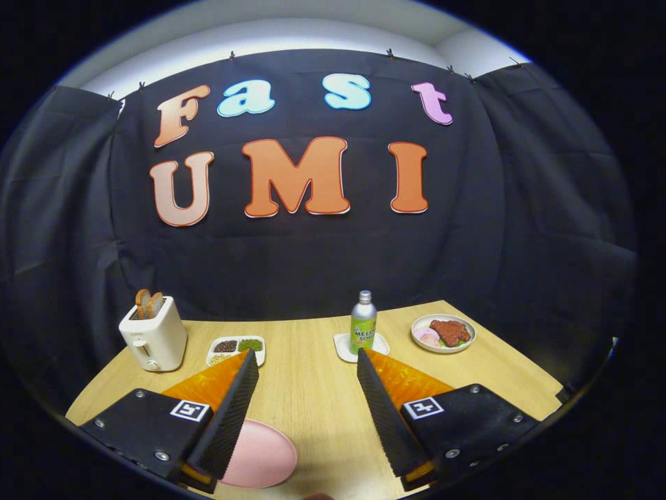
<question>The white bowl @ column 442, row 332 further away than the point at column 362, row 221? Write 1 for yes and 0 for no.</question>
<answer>0</answer>
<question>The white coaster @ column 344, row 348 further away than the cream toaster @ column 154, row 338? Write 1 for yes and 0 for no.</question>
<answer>1</answer>
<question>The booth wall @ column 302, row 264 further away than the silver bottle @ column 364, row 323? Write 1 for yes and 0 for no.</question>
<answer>1</answer>
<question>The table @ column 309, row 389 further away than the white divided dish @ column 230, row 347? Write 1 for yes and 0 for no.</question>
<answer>0</answer>
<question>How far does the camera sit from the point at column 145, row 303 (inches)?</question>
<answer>I'd say 16.5 in.</answer>
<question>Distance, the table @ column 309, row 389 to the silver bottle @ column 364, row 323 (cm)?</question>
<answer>Approximately 21.3 cm.</answer>
